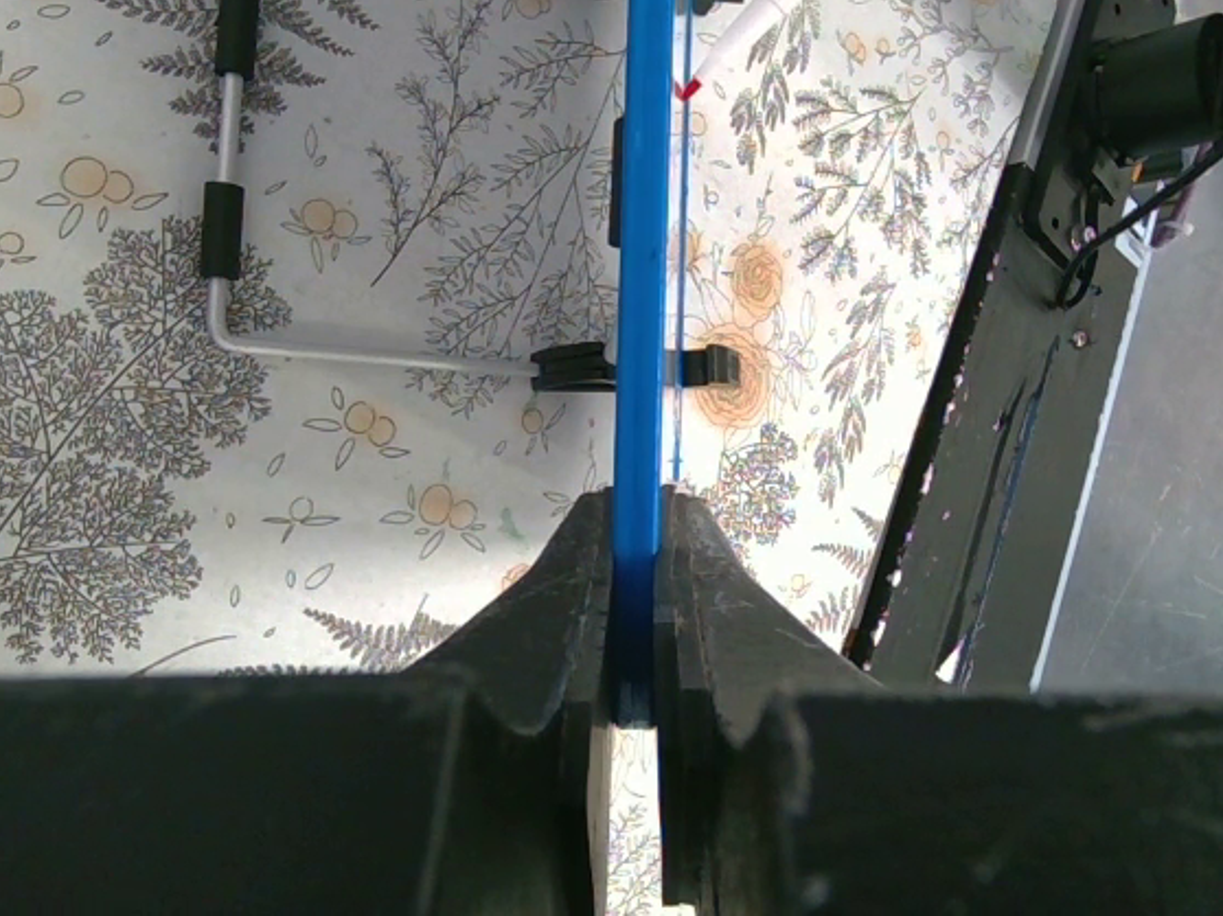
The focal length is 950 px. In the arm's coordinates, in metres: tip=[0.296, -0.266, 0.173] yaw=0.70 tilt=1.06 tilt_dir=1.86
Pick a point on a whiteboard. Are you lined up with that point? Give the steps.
Whiteboard: pixel (649, 193)
Spot straight below the gripper: (344, 487)
Error right in the picture ≈ -0.022 m, after correcting for the viewing angle (in raw pixels, the point is right of the landing spot)
Error up in the picture ≈ 0.041 m
Picture right, in the arm's axes = (cos(yaw), sin(yaw)) = (cos(0.70), sin(0.70)) = (0.765, 0.644)
Picture up, in the arm's axes = (-sin(yaw), cos(yaw)) = (-0.644, 0.765)
Move = error right × picture right + error up × picture up = -0.022 × (0.765, 0.644) + 0.041 × (-0.644, 0.765) = (-0.043, 0.017) m
New position = tip + move = (0.296, -0.266) + (-0.043, 0.017) = (0.253, -0.249) m
Length of the move = √((-0.043)² + 0.017²) = 0.046 m
Lined up (within 0.02 m)? 0.046 ≥ 0.02, so no
